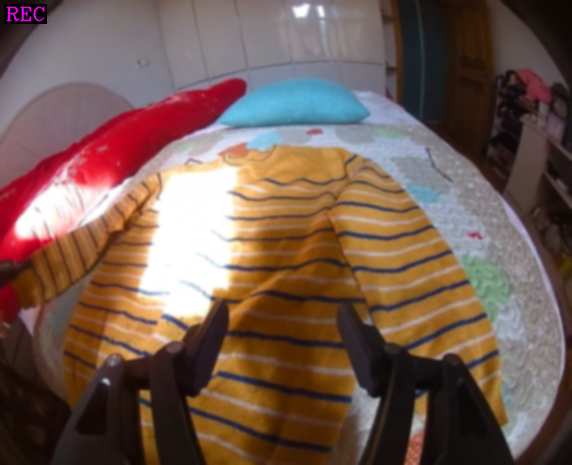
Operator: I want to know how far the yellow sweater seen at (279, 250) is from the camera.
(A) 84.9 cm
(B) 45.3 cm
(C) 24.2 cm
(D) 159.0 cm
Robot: (C)
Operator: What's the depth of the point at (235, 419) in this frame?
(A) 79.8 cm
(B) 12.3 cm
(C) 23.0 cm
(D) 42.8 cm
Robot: (B)
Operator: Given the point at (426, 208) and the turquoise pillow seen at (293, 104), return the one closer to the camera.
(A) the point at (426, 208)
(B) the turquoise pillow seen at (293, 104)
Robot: (A)
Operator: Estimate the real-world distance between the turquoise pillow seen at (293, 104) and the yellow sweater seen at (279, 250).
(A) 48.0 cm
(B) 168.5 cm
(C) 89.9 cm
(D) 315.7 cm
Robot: (A)
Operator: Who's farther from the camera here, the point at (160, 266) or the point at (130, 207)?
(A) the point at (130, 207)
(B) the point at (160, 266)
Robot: (A)
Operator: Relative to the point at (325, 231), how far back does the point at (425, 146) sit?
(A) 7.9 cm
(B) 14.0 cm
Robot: (B)
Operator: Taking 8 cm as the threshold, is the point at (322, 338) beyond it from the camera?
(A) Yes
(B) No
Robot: (A)
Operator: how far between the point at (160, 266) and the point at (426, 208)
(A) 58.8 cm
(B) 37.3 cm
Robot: (B)
